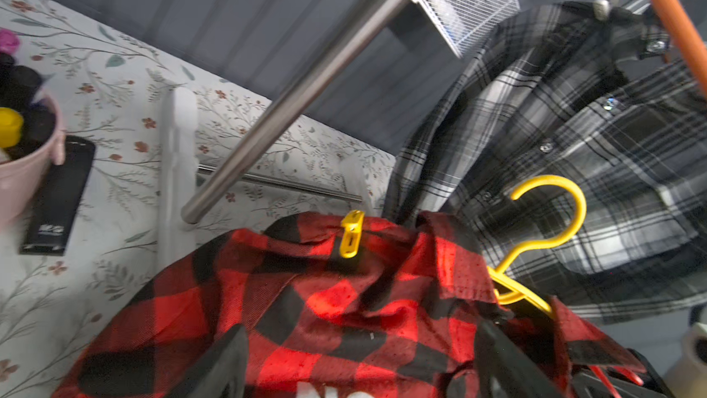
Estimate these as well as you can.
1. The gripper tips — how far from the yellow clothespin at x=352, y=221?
approx 5.2 inches
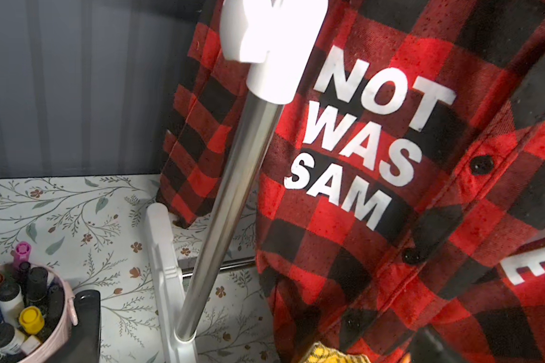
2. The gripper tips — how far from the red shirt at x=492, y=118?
approx 8.2 inches
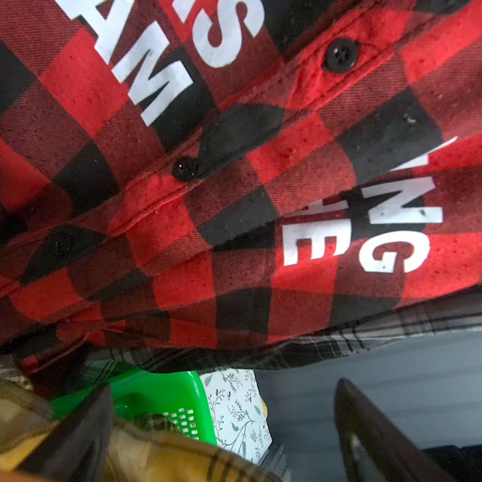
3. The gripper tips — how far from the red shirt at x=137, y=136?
approx 5.3 inches
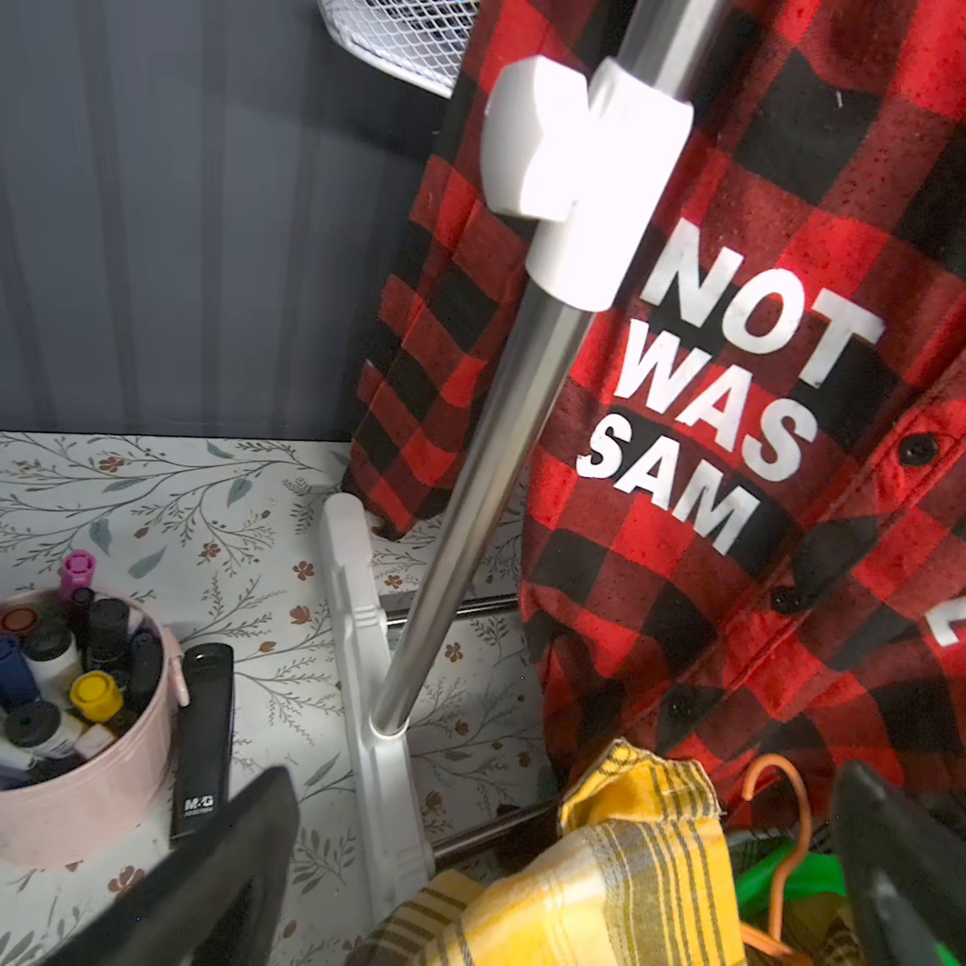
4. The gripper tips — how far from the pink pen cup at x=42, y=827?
approx 12.0 inches
